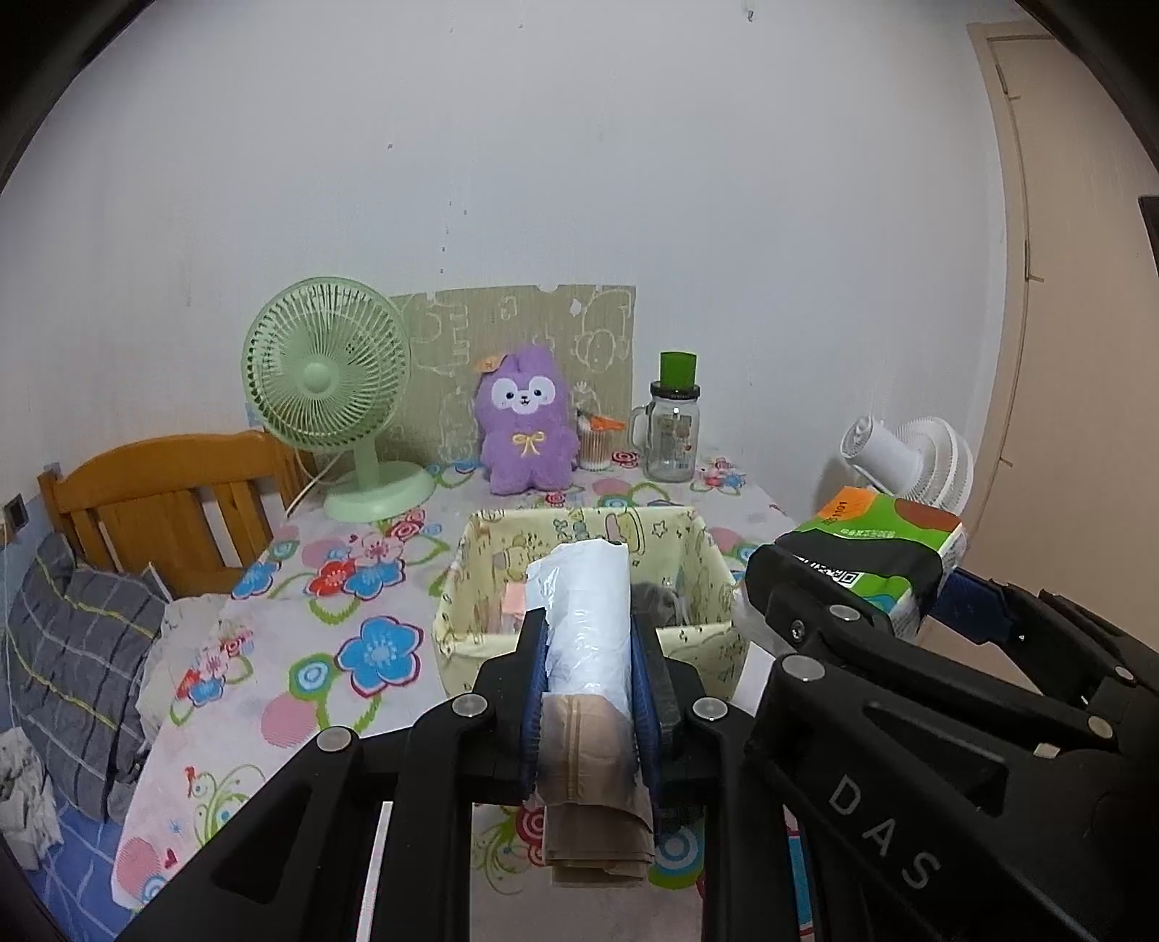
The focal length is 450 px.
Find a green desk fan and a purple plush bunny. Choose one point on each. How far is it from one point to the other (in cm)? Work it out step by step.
Green desk fan: pixel (327, 348), depth ≈ 39.8 cm
Purple plush bunny: pixel (521, 400), depth ≈ 59.6 cm
Difference in the image plane ≈ 18.9 cm
Depth difference = 59.6 − 39.8 = 19.8 cm
Distance = √(difference in the image plane² + depth difference²) = √(18.9² + 19.8²) = 27.4 cm
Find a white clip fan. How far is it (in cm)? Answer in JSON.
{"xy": [923, 462], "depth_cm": 64.5}
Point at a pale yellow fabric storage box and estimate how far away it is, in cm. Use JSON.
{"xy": [670, 544], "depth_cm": 38.0}
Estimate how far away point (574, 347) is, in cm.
66.6
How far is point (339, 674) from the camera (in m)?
0.314
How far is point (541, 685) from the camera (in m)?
0.090
